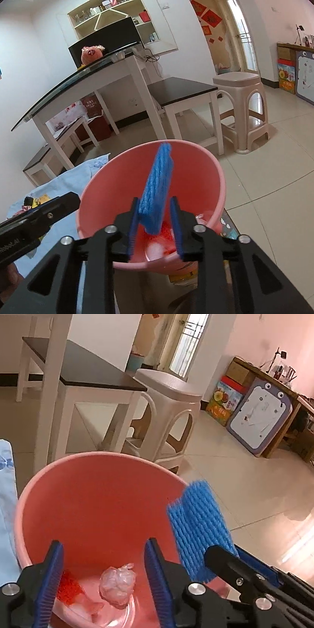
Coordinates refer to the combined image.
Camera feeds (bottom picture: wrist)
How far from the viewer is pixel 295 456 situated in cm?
316.8

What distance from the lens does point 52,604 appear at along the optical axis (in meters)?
0.079

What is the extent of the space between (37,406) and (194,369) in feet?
6.222

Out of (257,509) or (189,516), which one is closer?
(189,516)

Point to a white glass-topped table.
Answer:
(58, 349)

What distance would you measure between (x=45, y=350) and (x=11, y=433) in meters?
0.475

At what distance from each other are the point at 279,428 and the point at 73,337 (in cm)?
194.4

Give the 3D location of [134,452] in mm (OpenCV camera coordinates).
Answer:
(-99, -81, 1041)

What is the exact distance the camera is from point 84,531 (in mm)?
308

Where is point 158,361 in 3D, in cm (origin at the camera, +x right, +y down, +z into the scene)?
(9.5, -161.3, 318.6)

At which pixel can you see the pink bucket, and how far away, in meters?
(27, 508), 0.178 meters

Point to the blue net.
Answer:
(198, 527)

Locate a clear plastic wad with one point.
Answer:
(118,582)

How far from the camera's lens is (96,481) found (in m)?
0.279

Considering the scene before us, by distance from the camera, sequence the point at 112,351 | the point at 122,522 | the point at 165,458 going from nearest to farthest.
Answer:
1. the point at 122,522
2. the point at 165,458
3. the point at 112,351

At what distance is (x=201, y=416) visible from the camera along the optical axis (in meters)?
2.405

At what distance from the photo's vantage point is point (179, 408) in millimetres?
970

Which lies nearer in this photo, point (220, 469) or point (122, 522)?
point (122, 522)

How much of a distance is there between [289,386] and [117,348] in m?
2.576

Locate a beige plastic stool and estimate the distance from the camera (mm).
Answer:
(173, 417), 966 mm

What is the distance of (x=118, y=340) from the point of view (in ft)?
5.438

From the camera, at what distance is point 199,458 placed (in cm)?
161.1
